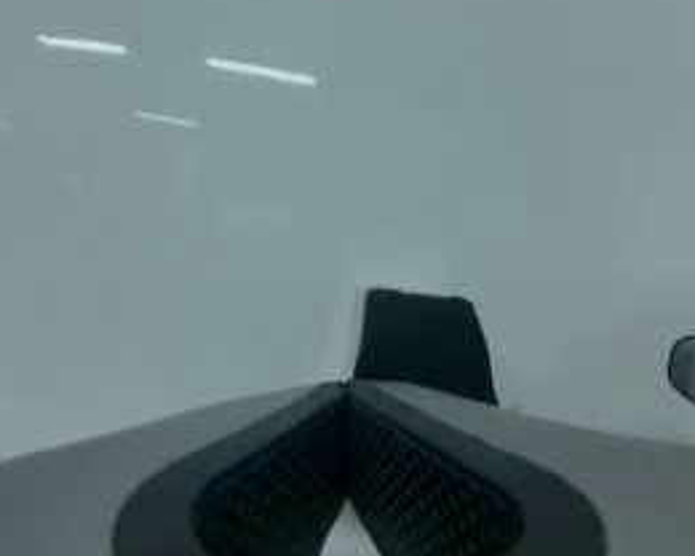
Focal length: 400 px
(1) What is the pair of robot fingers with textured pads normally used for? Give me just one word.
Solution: Gripping
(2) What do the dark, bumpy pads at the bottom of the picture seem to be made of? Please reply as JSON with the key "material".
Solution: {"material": "rubber or soft plastic"}
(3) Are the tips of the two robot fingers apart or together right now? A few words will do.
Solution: Together at the tips
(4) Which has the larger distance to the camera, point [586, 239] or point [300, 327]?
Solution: Point [586, 239].
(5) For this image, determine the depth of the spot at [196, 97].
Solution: 19.1 cm.
